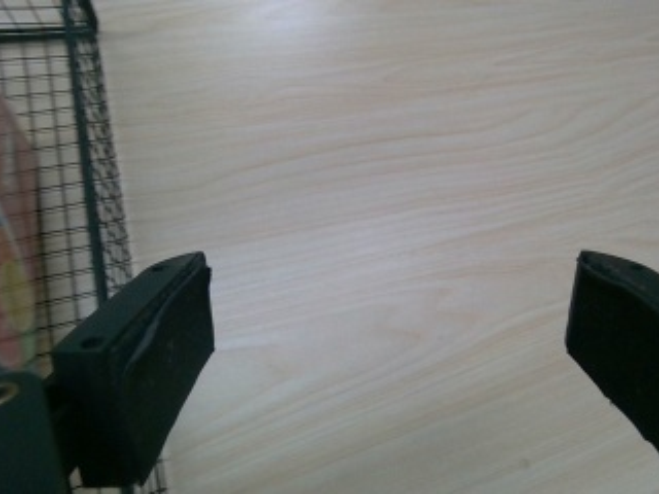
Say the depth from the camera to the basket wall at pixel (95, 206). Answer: Roughly 177mm
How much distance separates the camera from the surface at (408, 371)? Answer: Roughly 254mm
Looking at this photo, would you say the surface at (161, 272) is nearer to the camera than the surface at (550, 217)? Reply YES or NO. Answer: YES
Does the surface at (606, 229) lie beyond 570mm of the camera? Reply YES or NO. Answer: NO
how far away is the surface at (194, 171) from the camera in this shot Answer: Roughly 272mm
